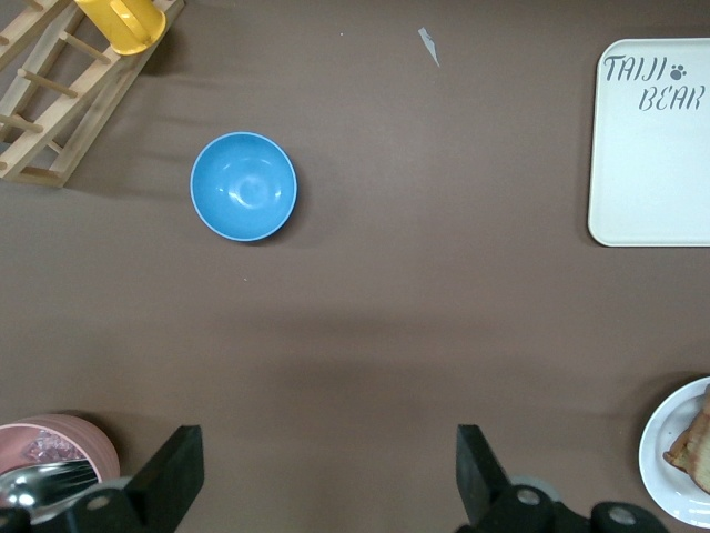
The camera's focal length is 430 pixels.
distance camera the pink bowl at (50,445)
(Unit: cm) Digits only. 60.6
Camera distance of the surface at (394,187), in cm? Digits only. 58.2
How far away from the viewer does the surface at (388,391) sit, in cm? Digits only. 61.5
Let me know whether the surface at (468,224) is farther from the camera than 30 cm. Yep
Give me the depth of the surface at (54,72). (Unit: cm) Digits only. 57.3
